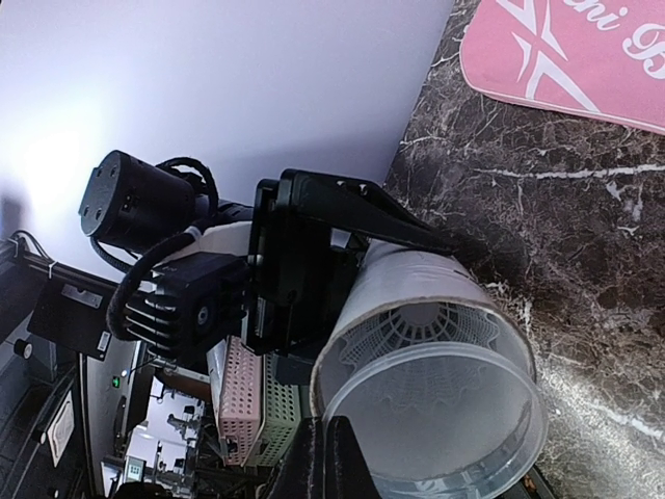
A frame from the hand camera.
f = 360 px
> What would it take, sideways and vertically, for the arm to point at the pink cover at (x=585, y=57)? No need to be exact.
Right 24 centimetres, then up 15 centimetres
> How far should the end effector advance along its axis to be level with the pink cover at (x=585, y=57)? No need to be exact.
23 centimetres
